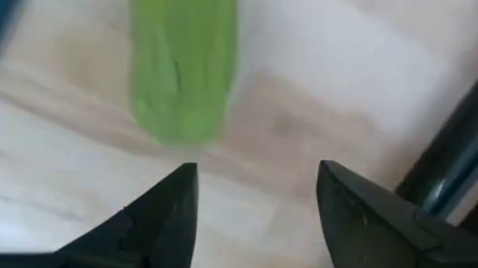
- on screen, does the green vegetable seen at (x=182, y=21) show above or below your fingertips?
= above
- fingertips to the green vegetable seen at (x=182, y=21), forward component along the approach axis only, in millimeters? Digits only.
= 58
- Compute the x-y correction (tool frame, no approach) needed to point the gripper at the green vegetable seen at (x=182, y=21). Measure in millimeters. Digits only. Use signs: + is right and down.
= (-27, -38)
